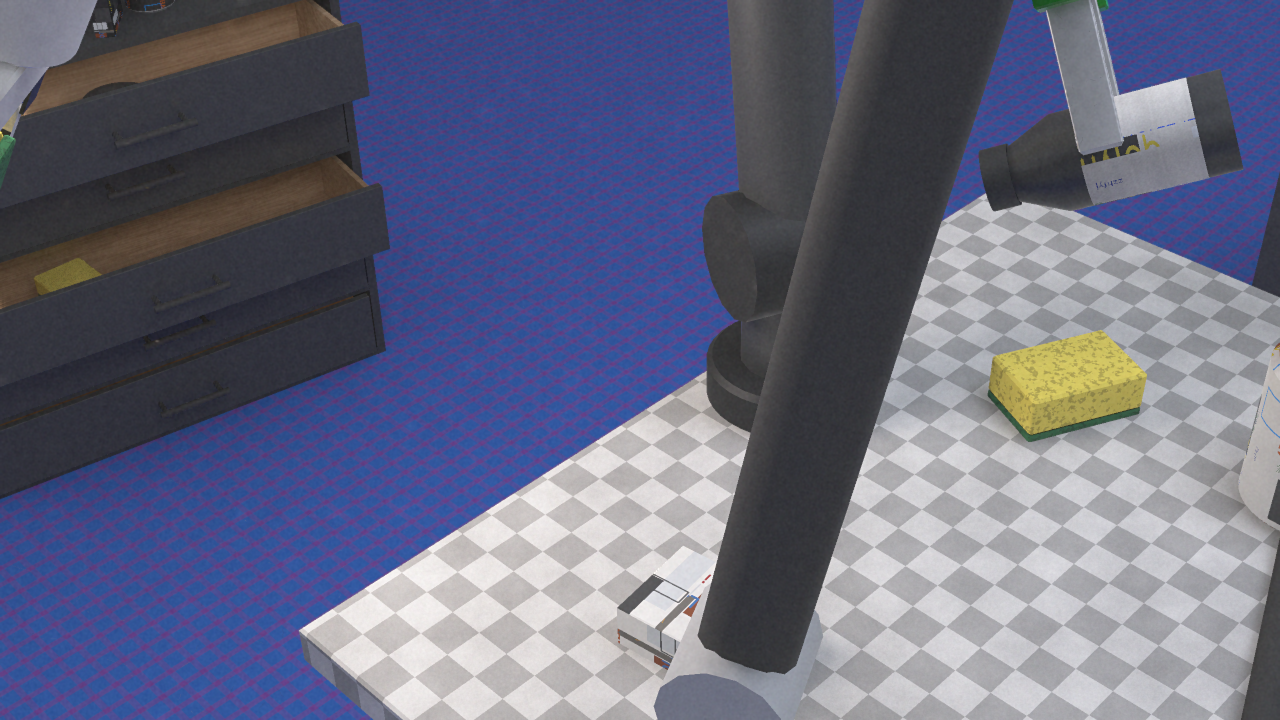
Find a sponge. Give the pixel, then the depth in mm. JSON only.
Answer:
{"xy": [1066, 385], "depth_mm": 1145}

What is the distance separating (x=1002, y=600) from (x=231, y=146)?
1.591 m

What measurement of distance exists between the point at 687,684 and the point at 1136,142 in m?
0.333

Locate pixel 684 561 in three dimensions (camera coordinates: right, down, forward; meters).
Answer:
(0.027, 0.124, 1.018)

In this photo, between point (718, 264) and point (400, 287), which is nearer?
point (718, 264)

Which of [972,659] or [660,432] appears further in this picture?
[660,432]

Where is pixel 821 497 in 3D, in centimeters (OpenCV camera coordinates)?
(8.1, 6.1, 73.1)

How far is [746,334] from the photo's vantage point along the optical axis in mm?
1156

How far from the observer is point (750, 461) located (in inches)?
29.24

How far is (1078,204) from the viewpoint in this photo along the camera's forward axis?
0.762m

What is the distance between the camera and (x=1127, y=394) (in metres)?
1.159

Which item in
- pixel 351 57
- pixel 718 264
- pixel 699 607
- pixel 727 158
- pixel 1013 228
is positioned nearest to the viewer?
pixel 699 607

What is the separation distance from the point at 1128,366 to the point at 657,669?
41.7 centimetres

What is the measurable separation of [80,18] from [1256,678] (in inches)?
28.51

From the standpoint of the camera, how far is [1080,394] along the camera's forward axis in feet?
3.745

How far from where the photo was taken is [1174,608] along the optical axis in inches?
40.22

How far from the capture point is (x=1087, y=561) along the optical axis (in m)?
1.056

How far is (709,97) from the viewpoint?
11.083 feet
